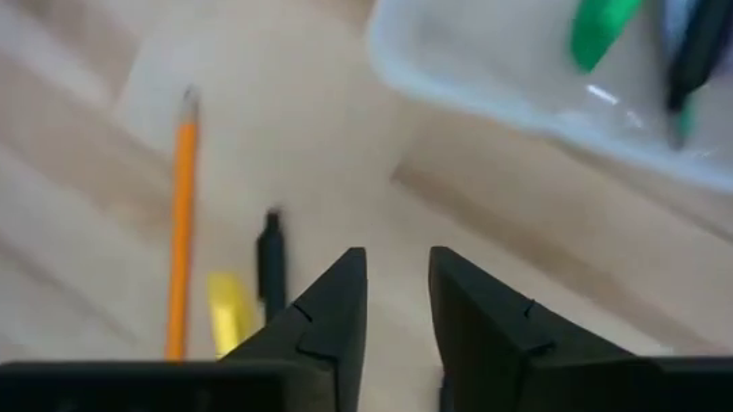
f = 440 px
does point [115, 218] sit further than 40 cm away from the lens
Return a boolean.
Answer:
false
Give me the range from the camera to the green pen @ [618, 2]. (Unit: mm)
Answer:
135 mm from the camera.
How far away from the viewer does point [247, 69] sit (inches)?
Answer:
I'd say 7 in.
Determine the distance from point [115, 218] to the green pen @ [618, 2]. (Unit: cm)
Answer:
Around 22 cm.
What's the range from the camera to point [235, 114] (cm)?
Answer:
It's roughly 19 cm from the lens.
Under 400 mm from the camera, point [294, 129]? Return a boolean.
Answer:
true
